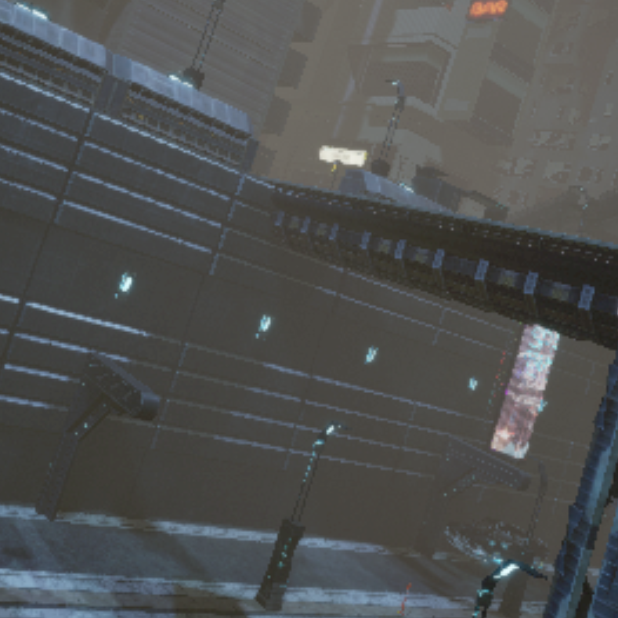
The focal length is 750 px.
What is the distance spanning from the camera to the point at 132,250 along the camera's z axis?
23.3 m

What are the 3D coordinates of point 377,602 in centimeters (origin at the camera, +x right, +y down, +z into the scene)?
(185, 925, 2834)

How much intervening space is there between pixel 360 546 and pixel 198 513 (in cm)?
809

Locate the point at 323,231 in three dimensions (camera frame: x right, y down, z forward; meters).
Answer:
(0.35, -2.60, 24.58)

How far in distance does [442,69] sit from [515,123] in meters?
7.23

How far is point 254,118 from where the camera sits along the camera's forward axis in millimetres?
38483

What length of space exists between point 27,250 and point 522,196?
6049 cm

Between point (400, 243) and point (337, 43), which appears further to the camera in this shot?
point (337, 43)

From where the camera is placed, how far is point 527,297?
19383 millimetres

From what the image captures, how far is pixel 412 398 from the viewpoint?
34459mm

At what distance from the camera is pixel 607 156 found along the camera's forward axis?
6931 cm

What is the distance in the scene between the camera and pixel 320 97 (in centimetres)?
6516

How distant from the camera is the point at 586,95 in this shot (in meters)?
75.6

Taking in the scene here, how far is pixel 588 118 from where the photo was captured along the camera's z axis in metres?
76.1

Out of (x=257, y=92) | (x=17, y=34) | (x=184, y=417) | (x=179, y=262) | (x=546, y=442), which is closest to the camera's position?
(x=17, y=34)

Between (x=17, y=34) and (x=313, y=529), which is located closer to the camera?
(x=17, y=34)

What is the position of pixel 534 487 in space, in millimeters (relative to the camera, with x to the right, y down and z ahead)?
(10102, 7793, 40985)

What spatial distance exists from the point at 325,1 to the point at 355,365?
48110 millimetres

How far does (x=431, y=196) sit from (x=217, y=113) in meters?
14.4

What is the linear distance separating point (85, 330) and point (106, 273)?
1.83 meters

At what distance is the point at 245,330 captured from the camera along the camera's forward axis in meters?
27.4

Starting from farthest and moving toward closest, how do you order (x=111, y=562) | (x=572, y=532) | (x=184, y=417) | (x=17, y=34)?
1. (x=184, y=417)
2. (x=111, y=562)
3. (x=17, y=34)
4. (x=572, y=532)

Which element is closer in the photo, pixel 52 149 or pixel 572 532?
pixel 572 532
